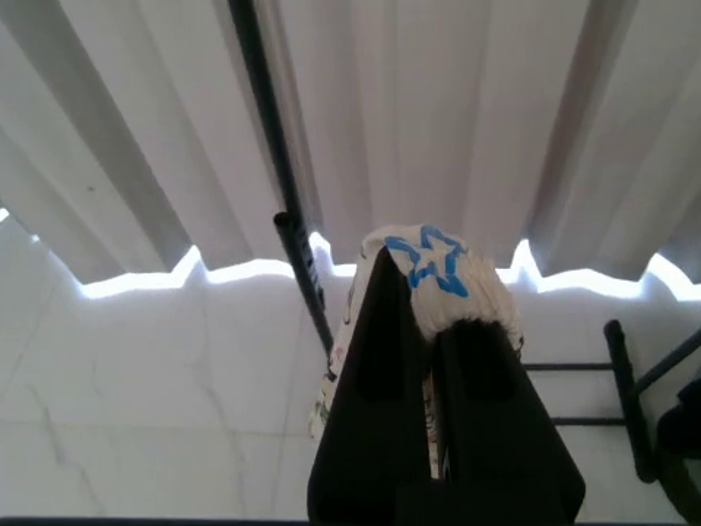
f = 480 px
Of the spot at pixel x=142, y=202 and the spot at pixel x=628, y=27, the lower depth value goes to the spot at pixel x=628, y=27.
The camera depth at the spot at pixel x=343, y=181 is 115 cm.
The spot at pixel x=307, y=386 lies at roughly 127 cm from the camera.
The camera is separated from the spot at pixel x=636, y=138 by 92 cm.
The photo places the spot at pixel x=638, y=352 at a depth of 122 cm.
As far as I can tell, the spot at pixel x=59, y=287 is 148 cm from the camera.
